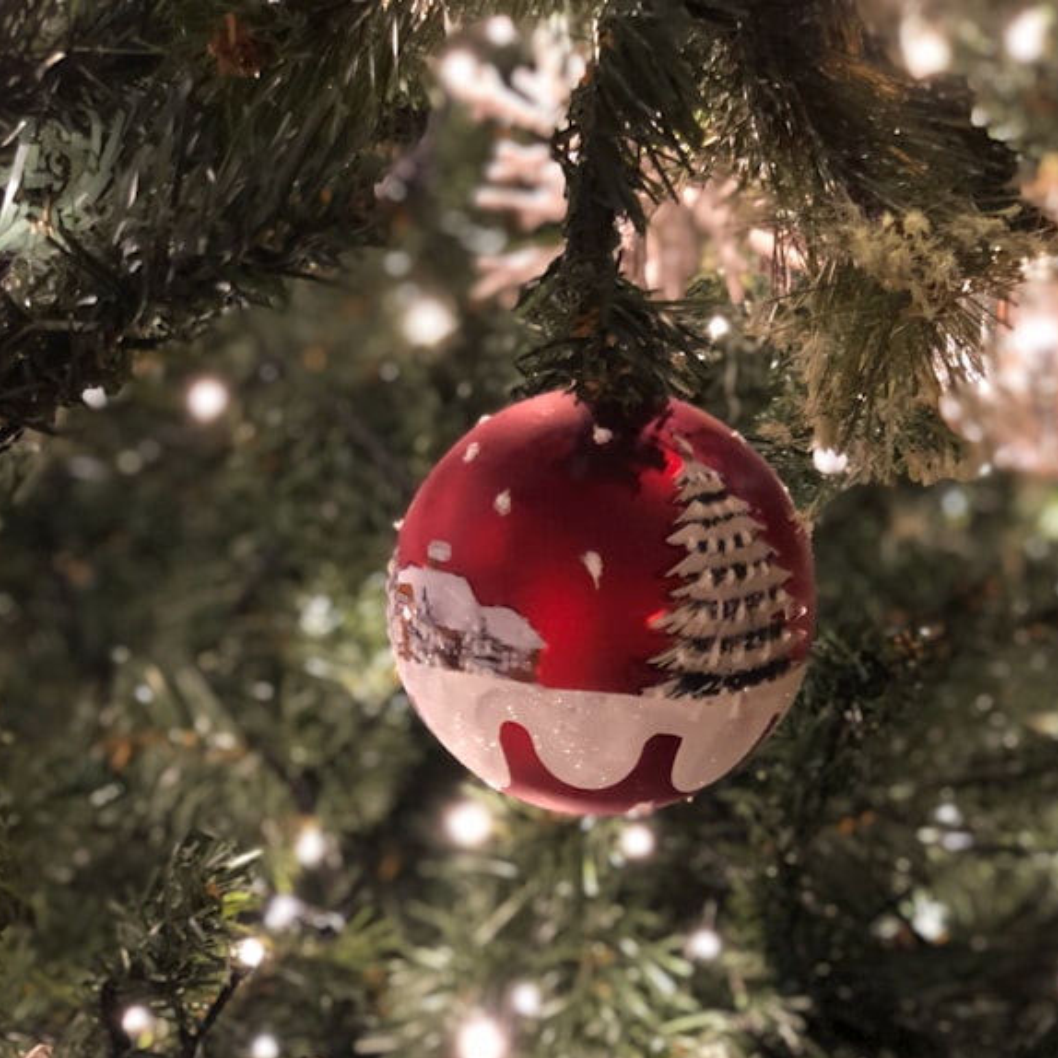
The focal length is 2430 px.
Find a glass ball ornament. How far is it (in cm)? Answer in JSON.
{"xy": [599, 603], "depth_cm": 40.0}
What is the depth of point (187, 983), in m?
0.483
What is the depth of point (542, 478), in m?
0.405
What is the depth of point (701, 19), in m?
0.407
